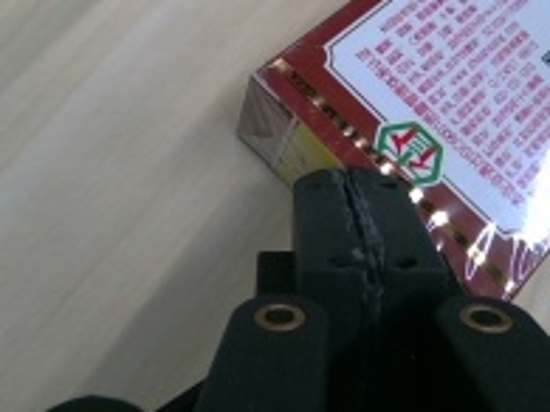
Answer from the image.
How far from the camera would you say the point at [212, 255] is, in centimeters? 12.2
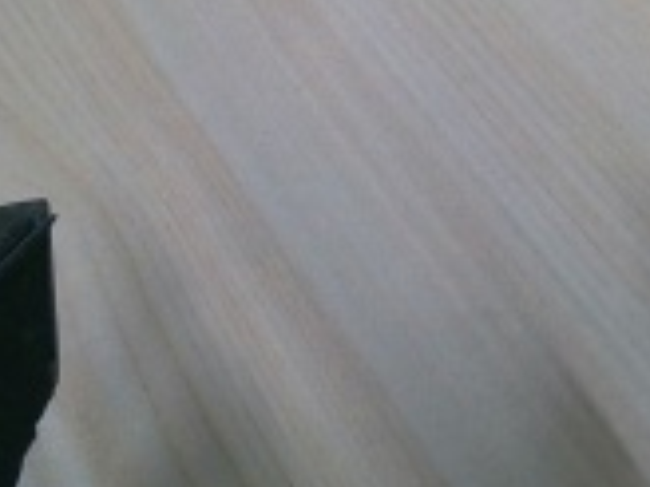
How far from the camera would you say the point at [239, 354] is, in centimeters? 12.4
